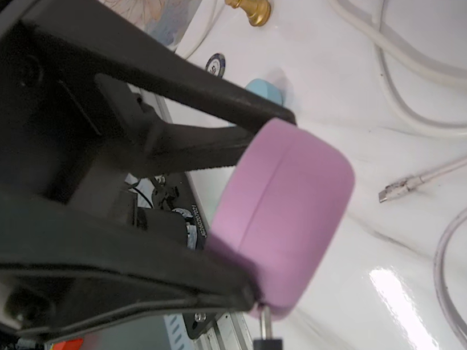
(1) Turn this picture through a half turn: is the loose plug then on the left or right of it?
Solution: left
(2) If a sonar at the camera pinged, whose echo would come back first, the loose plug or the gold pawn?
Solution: the loose plug
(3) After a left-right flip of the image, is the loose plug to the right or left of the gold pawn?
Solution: left
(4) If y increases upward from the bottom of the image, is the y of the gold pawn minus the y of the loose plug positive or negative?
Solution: positive
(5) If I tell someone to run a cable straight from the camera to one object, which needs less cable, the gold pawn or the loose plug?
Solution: the loose plug
